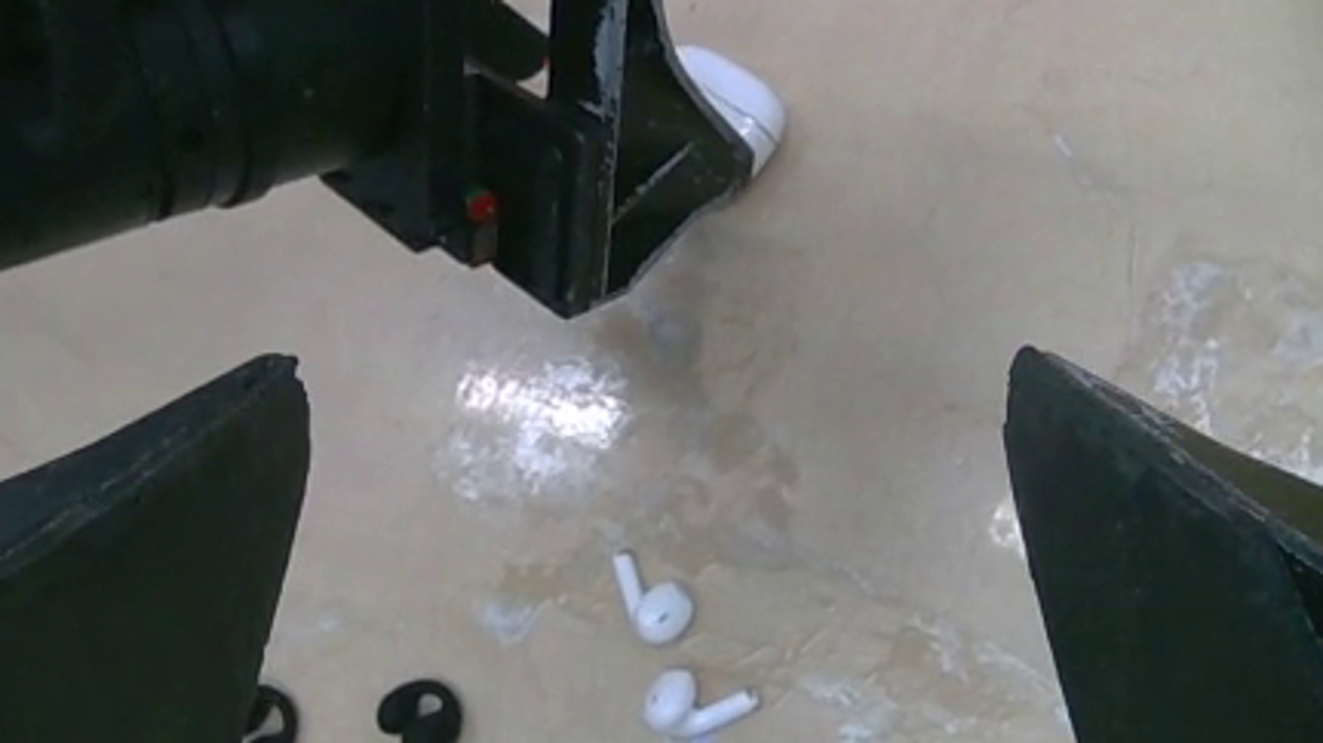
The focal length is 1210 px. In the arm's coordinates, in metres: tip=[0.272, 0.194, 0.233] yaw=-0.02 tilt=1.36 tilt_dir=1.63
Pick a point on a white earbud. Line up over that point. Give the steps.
White earbud: pixel (670, 704)
Where the gripper would land: (931, 631)
Error right in the image ≈ -0.075 m
Error up in the image ≈ -0.016 m
Image right, in the arm's axes = (cos(yaw), sin(yaw)) = (cos(-0.02), sin(-0.02)) = (1.000, -0.020)
Image up, in the arm's axes = (-sin(yaw), cos(yaw)) = (0.020, 1.000)
Move = error right × image right + error up × image up = -0.075 × (1.000, -0.020) + (-0.016) × (0.020, 1.000) = (-0.075, -0.015) m
New position = tip + move = (0.272, 0.194) + (-0.075, -0.015) = (0.197, 0.179) m
Length of the move = √((-0.075)² + (-0.015)²) = 0.076 m
Lined up already (within 0.02 m)? 0.076 ≥ 0.02, so no
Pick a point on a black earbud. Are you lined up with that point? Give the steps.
Black earbud: pixel (415, 713)
Where the gripper would land: (931, 631)
Error right in the image ≈ -0.158 m
Error up in the image ≈ -0.017 m
Image right, in the arm's axes = (cos(yaw), sin(yaw)) = (cos(-0.02), sin(-0.02)) = (1.000, -0.020)
Image up, in the arm's axes = (-sin(yaw), cos(yaw)) = (0.020, 1.000)
Move = error right × image right + error up × image up = -0.158 × (1.000, -0.020) + (-0.017) × (0.020, 1.000) = (-0.158, -0.014) m
New position = tip + move = (0.272, 0.194) + (-0.158, -0.014) = (0.114, 0.180) m
Length of the move = √((-0.158)² + (-0.014)²) = 0.159 m
Lined up (within 0.02 m)? 0.159 ≥ 0.02, so no
